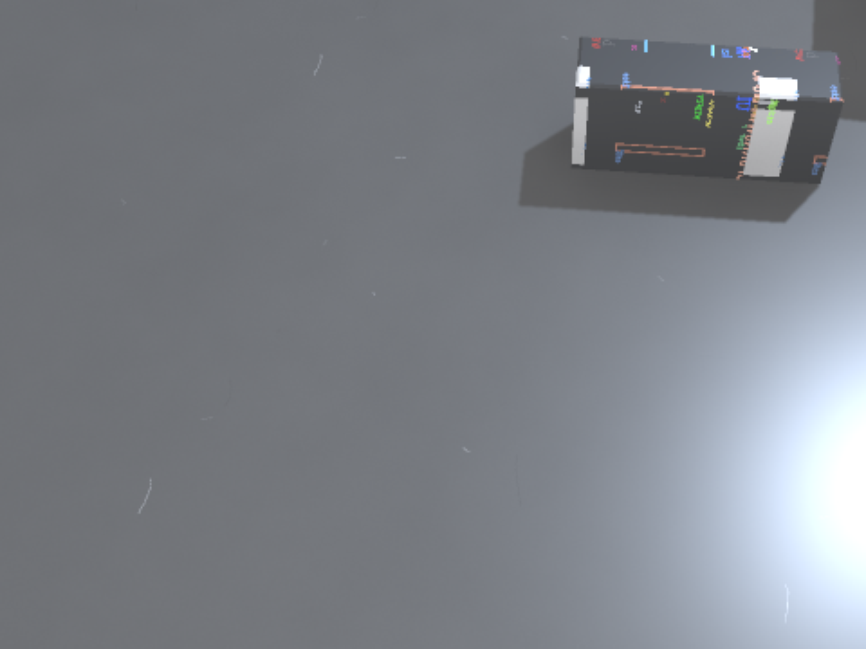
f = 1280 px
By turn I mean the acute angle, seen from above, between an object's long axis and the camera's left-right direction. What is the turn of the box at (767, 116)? 7 deg
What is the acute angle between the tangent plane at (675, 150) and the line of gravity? 0 deg
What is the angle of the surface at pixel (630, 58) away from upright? 90 deg
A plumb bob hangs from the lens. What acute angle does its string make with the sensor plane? 54 deg
